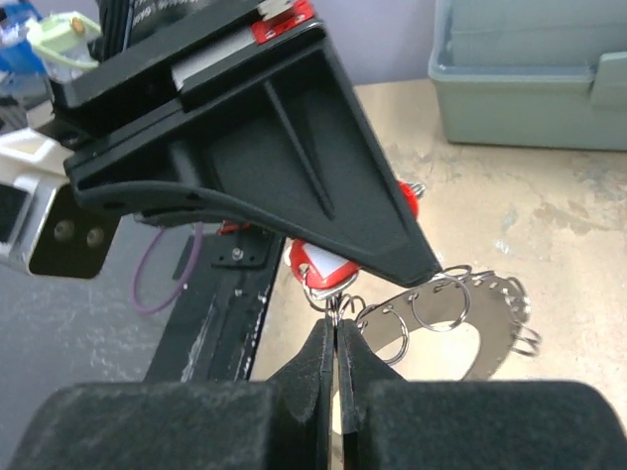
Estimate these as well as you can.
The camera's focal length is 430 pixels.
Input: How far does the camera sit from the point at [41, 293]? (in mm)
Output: 575 mm
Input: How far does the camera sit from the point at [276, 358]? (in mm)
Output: 439 mm
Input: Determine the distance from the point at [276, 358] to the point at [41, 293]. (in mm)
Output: 346 mm
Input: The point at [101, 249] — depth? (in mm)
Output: 207 mm
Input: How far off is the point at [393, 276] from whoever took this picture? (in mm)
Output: 134 mm
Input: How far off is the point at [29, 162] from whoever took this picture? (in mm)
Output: 173 mm
